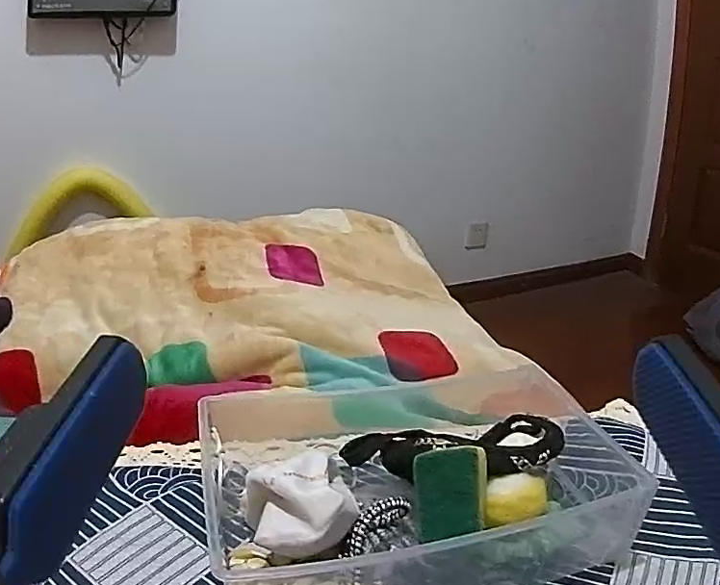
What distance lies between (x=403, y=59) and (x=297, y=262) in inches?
40.06

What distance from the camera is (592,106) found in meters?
2.007

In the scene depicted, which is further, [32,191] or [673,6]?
[673,6]

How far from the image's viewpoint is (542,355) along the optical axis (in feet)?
5.872

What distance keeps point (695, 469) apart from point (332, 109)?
1650 mm

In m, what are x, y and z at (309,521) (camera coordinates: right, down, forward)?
(-0.028, 0.126, 0.307)

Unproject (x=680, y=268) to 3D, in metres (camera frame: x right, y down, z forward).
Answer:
(1.283, -0.049, 2.145)

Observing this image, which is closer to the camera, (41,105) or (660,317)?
(41,105)

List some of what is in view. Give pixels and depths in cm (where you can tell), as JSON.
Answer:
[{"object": "clear plastic bin", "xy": [594, 523]}, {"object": "orange blanket", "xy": [238, 283], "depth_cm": 82.0}, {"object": "white sock", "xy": [295, 499], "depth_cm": 31.4}, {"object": "yellow ball", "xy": [517, 499], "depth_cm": 33.5}, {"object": "black strap", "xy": [517, 437], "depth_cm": 37.3}, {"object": "braided band", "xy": [377, 519]}]

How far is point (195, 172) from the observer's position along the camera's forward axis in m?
1.566

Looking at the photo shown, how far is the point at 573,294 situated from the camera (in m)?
2.184

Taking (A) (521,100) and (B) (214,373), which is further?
(A) (521,100)

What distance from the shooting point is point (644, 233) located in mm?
2300

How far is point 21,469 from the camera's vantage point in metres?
0.077

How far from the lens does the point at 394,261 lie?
3.202ft

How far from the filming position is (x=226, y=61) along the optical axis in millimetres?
1466

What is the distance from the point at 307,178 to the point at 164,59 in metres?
0.540

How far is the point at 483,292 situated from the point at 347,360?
150.0 cm
